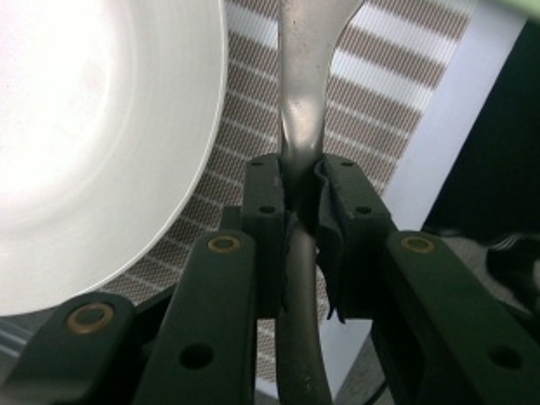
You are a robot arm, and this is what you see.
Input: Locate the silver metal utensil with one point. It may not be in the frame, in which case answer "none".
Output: column 304, row 98
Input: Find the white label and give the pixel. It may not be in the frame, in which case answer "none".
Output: none
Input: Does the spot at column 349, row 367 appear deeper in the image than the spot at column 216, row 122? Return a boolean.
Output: true
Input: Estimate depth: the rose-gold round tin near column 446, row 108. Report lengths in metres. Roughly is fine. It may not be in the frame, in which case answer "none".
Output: none
